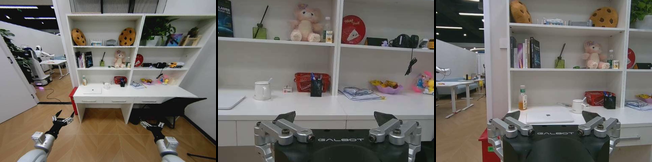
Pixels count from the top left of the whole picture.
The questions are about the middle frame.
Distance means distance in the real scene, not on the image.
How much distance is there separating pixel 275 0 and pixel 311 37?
1.343 ft

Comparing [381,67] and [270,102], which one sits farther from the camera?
[381,67]

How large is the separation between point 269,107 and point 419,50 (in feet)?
3.401

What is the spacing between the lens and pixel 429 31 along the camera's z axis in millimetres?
1373

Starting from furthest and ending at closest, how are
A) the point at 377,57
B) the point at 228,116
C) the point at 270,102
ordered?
1. the point at 377,57
2. the point at 270,102
3. the point at 228,116

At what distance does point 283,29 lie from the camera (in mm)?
1228

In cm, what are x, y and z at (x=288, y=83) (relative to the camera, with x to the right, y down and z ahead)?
(-29.2, 1.6, 131.0)

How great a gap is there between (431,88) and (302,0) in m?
1.193

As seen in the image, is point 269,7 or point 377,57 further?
point 377,57

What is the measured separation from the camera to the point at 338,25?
103.9cm

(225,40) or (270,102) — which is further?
(225,40)

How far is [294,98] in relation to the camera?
3.297 ft

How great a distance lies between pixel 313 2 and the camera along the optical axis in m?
1.212

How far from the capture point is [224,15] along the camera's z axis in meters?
1.102

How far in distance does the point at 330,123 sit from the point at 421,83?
93.7 centimetres

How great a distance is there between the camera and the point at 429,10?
1329 millimetres

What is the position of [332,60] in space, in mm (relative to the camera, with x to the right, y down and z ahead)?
(45, -137, 1134)

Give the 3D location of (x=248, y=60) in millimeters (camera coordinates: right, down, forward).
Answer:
(-584, -153, 1238)

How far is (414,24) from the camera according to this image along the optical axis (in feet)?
4.414

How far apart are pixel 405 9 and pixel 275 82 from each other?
118.6cm

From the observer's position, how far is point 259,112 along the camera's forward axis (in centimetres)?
76.8

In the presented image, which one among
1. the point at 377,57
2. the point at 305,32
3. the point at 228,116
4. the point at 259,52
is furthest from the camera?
the point at 377,57

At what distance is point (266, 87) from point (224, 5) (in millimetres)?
658
